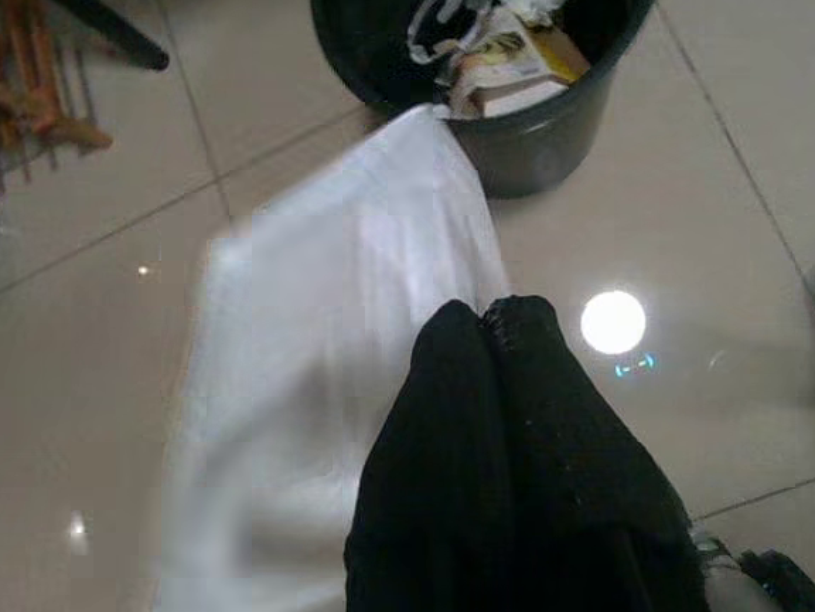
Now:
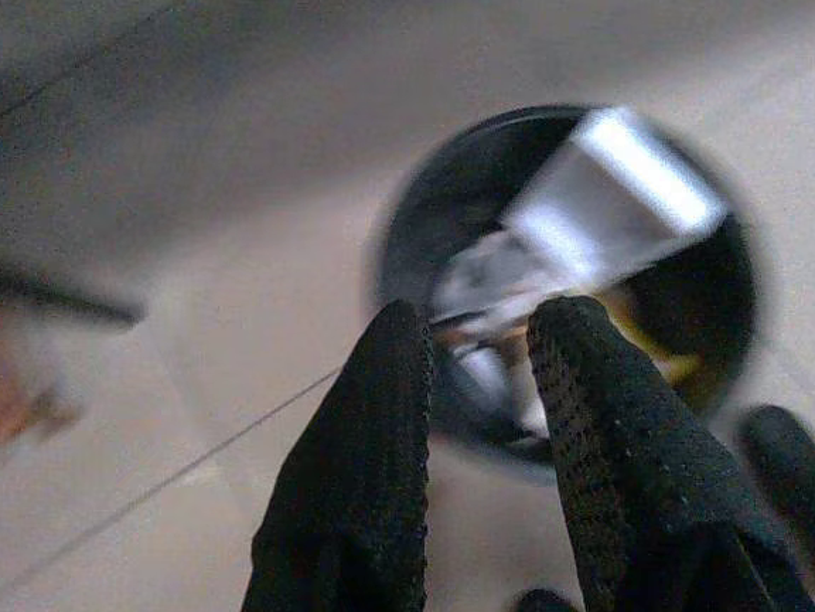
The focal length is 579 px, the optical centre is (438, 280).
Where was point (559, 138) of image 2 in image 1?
out of view
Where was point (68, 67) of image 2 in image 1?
out of view
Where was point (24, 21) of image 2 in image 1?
out of view
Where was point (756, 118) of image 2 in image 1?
out of view
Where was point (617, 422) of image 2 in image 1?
on the gripper
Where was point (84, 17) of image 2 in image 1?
out of view
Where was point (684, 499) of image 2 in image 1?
on the gripper
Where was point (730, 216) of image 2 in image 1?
out of view
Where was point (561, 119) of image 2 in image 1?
out of view
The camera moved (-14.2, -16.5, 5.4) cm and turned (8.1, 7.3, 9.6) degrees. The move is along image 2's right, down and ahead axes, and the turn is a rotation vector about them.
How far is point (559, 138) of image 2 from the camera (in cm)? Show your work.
Same point in image 1: out of view, so can't triangulate
Depth by eye ≈ 42.3 cm
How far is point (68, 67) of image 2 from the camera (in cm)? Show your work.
Same point in image 1: out of view, so can't triangulate
Depth by eye ≈ 83.6 cm
